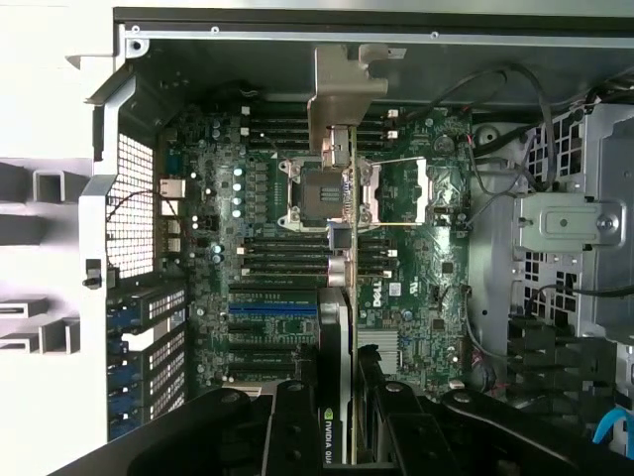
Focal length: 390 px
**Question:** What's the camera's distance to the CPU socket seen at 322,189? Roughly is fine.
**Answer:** 0.39 m.

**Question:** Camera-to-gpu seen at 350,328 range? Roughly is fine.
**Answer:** 0.14 m.

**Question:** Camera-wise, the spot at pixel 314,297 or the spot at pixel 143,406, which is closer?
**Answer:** The spot at pixel 143,406.

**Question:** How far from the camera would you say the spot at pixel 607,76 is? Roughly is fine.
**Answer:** 0.31 m.

